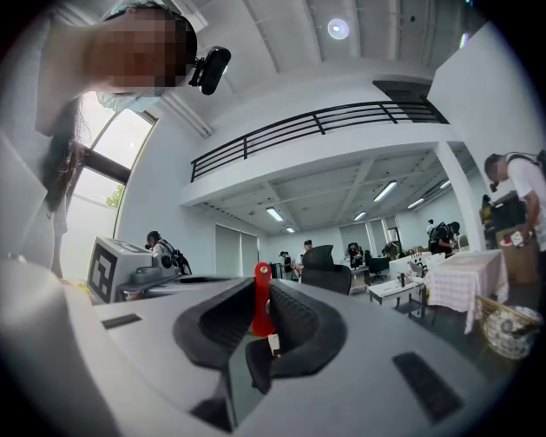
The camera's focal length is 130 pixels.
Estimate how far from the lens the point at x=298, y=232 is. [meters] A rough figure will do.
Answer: 5.3 m
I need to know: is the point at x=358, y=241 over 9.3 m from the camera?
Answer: no
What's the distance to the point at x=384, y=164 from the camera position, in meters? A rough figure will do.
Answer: 2.2 m
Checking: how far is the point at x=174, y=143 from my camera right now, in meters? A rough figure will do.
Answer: 2.4 m
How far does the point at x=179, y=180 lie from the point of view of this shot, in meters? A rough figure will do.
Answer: 2.5 m
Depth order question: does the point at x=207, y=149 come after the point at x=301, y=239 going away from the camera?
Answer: no
